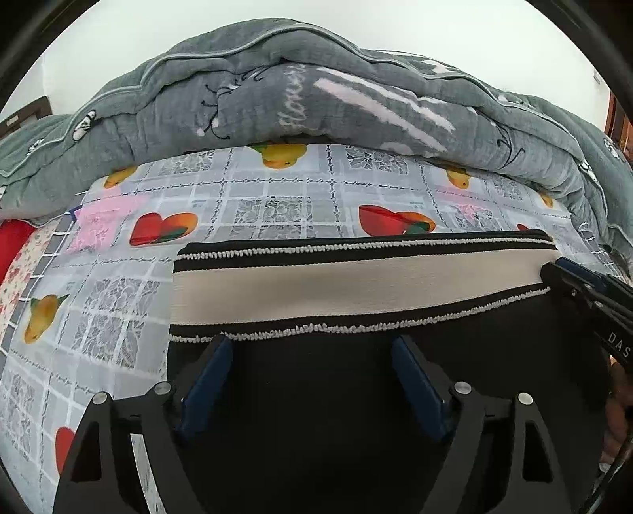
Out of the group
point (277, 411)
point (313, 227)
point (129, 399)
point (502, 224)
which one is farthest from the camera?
point (502, 224)

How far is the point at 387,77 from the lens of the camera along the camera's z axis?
224 mm

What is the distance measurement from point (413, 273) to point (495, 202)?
0.29m

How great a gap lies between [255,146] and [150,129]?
0.18 metres

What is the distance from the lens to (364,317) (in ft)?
0.38

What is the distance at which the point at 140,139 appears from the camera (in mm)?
265

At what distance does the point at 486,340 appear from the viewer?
0.11 metres

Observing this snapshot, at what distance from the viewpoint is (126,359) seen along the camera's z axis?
0.379ft

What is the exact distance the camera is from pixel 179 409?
0.06m

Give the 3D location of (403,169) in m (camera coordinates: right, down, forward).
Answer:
(0.115, -0.134, 0.275)

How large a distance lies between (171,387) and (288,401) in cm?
5.2

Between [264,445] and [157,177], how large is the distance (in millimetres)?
316

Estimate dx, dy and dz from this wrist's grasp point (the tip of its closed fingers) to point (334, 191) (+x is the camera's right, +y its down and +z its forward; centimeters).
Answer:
(2.3, -12.3, 11.9)

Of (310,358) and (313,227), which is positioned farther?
(313,227)

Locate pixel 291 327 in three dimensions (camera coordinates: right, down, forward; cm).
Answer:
(-1.0, 2.5, 11.2)

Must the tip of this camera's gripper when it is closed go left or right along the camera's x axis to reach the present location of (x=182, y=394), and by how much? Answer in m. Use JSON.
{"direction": "left", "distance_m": 0.043}

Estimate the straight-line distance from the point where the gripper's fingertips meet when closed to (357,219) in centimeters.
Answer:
13.6

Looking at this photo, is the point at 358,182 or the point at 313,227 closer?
the point at 313,227

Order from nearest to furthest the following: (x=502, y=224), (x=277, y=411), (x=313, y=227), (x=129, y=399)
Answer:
(x=129, y=399) < (x=277, y=411) < (x=313, y=227) < (x=502, y=224)

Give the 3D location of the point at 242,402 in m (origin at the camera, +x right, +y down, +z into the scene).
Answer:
(-0.032, 0.058, 0.096)

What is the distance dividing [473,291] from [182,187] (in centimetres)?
29.9

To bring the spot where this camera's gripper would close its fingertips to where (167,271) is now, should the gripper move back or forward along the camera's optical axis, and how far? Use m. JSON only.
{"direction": "forward", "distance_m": 0.038}

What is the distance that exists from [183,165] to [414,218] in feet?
0.94

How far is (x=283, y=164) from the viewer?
26.3 cm

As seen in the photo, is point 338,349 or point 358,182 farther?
point 358,182

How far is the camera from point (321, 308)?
0.11 meters

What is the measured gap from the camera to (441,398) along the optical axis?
2.53 inches
